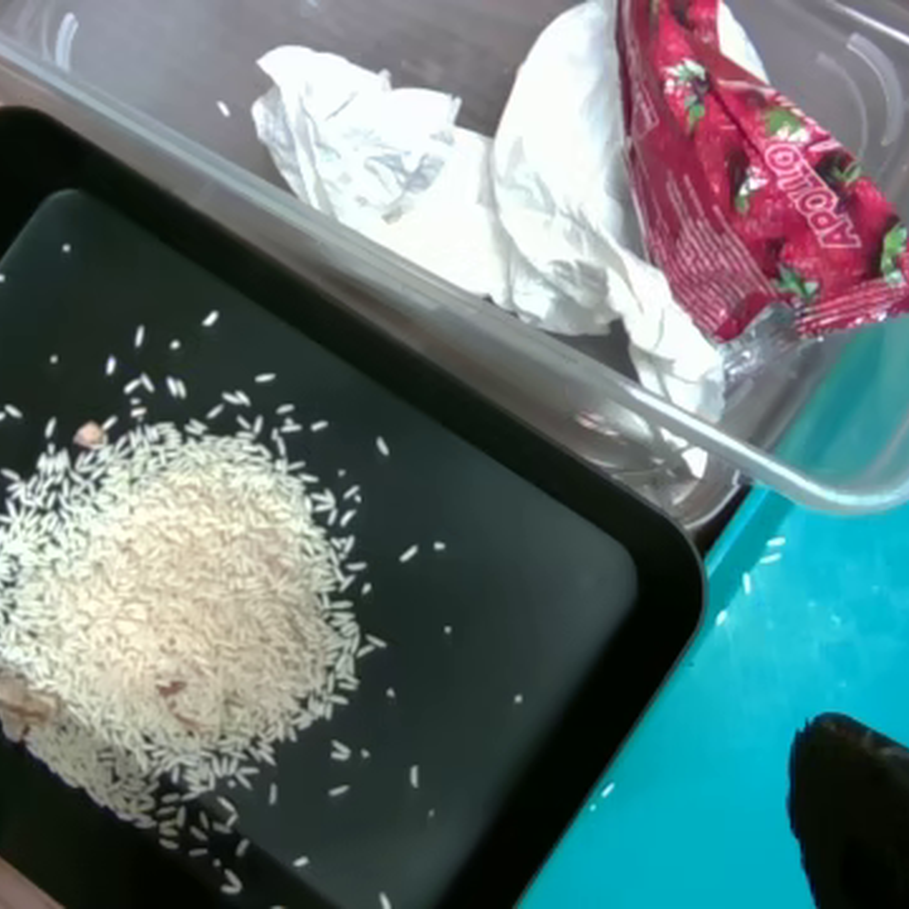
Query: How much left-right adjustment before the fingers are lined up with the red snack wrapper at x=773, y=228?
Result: Close to 9.5 cm right.
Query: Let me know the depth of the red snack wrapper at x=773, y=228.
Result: 20.9 cm, roughly.
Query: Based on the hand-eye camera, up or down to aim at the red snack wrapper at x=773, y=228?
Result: Head up to aim at the red snack wrapper at x=773, y=228.
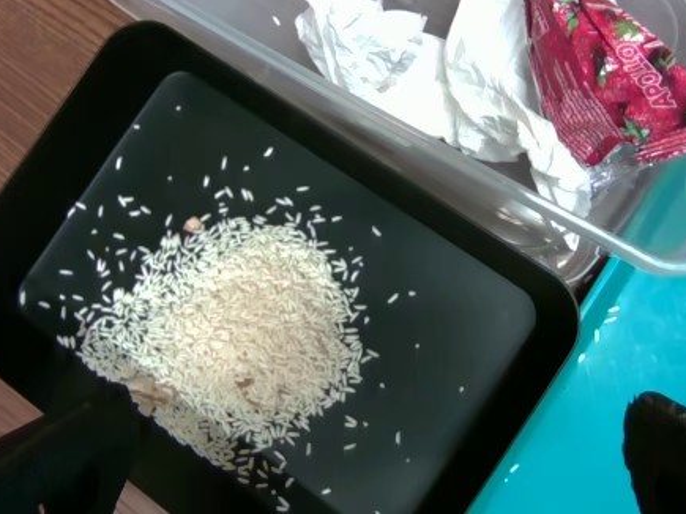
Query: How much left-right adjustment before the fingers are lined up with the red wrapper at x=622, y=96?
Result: Close to 9.8 cm right.
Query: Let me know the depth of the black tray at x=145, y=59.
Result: 27.5 cm, roughly.
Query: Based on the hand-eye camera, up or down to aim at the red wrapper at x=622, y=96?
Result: Head up to aim at the red wrapper at x=622, y=96.
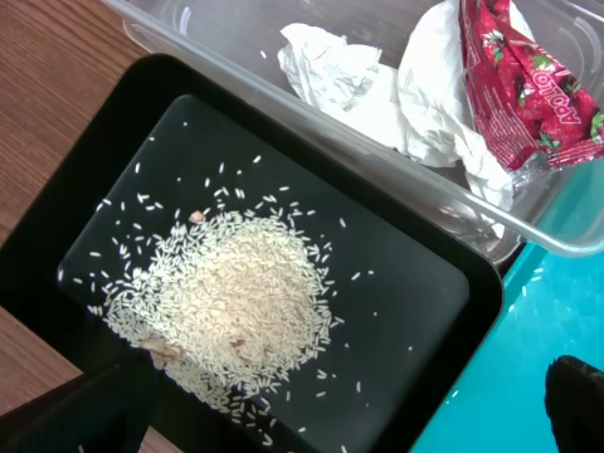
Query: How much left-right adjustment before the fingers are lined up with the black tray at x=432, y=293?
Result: Close to 5.1 cm right.
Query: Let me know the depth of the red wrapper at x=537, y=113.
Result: 20.9 cm, roughly.
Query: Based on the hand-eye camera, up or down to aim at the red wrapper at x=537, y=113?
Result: Head up to aim at the red wrapper at x=537, y=113.
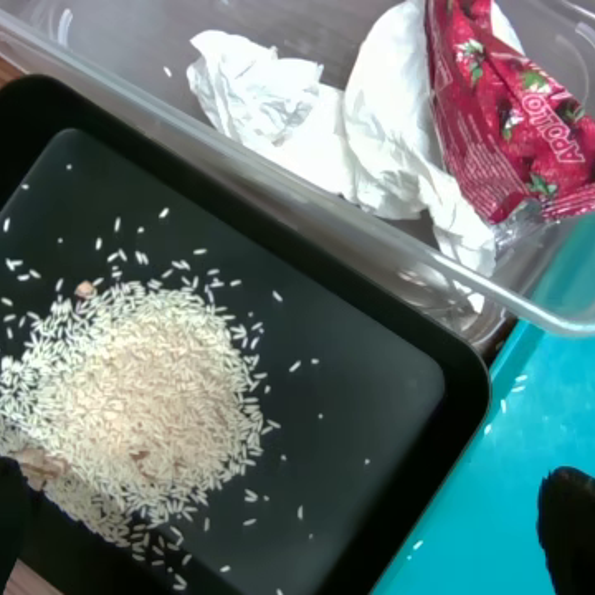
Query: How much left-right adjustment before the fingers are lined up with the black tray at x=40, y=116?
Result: Close to 12.8 cm left.
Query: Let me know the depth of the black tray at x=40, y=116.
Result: 27.8 cm, roughly.
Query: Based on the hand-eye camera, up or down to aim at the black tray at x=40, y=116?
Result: Head up to aim at the black tray at x=40, y=116.
